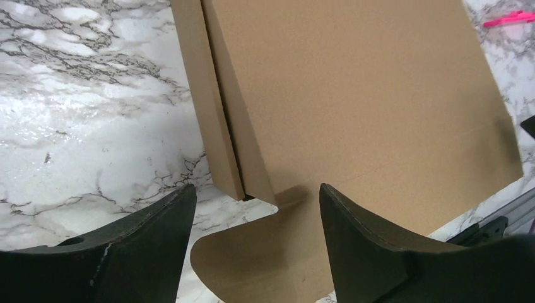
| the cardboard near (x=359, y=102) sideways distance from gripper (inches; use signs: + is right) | +3 |
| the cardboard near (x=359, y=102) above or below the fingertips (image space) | above |
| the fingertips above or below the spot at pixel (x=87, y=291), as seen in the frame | above |
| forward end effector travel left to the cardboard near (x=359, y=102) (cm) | 6 |
